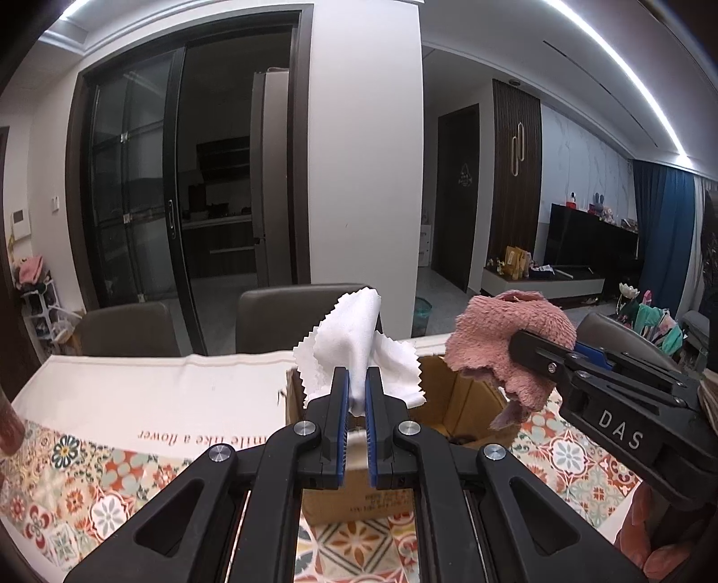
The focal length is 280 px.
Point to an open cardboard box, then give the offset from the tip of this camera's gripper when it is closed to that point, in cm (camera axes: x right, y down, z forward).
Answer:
(458, 406), offset (15.0, 11.3, 23.5)

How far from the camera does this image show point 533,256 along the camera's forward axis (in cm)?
257.1

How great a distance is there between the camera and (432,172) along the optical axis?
3.329 m

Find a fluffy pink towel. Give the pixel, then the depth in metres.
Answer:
(507, 337), 0.142 metres

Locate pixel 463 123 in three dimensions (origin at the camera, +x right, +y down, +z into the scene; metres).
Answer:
(1.209, -2.038, 2.436)

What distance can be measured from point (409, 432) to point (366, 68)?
1.553 meters

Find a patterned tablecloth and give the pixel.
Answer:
(103, 489)

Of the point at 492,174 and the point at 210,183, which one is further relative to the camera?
the point at 210,183

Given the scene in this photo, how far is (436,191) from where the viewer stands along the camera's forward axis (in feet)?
11.063

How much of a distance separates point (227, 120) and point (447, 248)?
322.2cm

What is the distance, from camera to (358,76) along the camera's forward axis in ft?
3.387

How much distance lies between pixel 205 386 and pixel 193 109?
143.90 inches

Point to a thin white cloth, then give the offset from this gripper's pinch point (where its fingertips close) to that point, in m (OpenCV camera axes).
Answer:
[355, 345], offset (0.000, -0.015, 0.002)

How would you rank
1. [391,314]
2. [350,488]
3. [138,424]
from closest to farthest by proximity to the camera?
[350,488], [138,424], [391,314]

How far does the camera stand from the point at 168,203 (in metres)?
1.176

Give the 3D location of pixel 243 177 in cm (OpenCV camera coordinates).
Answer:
(-143.2, -162.1, 304.2)

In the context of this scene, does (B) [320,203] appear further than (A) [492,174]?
No

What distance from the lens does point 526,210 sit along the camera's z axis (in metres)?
2.318

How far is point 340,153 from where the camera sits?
3.932 ft

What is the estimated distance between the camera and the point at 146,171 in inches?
42.50

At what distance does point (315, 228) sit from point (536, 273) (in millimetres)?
2176
